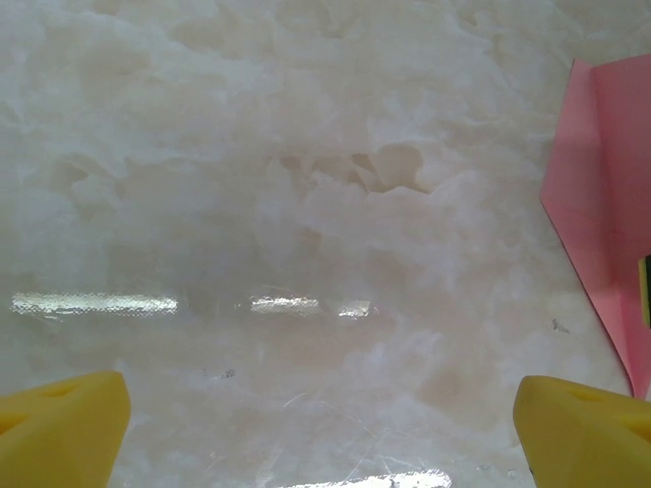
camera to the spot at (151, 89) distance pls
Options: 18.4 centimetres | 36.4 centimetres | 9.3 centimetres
18.4 centimetres

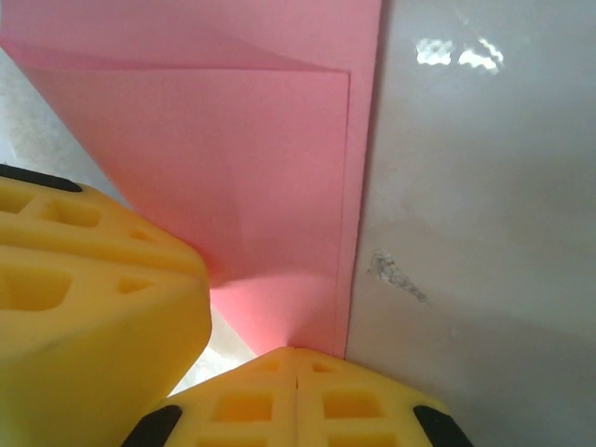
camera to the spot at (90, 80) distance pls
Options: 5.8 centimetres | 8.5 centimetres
8.5 centimetres

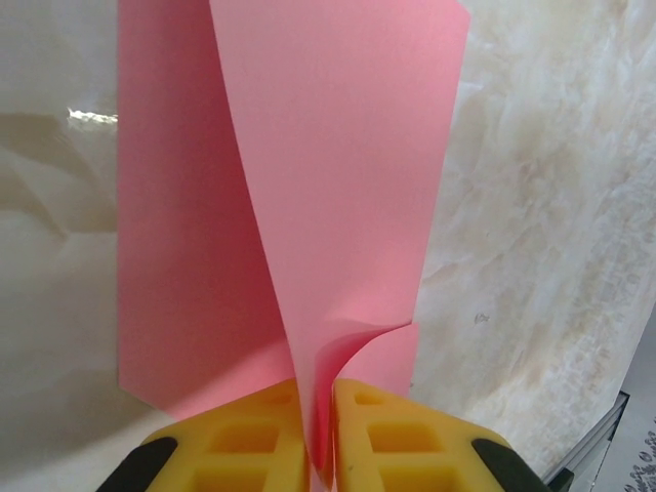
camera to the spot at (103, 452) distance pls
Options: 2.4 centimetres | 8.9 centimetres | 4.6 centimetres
8.9 centimetres

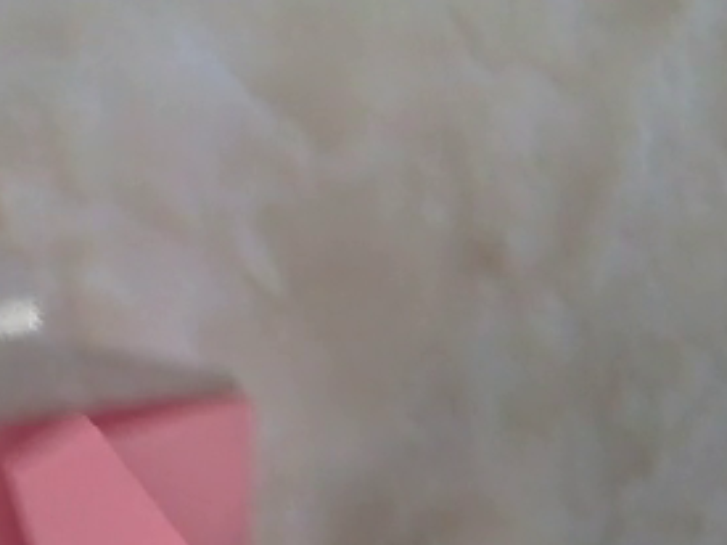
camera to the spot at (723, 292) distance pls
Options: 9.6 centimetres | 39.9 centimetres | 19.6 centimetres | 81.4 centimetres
39.9 centimetres

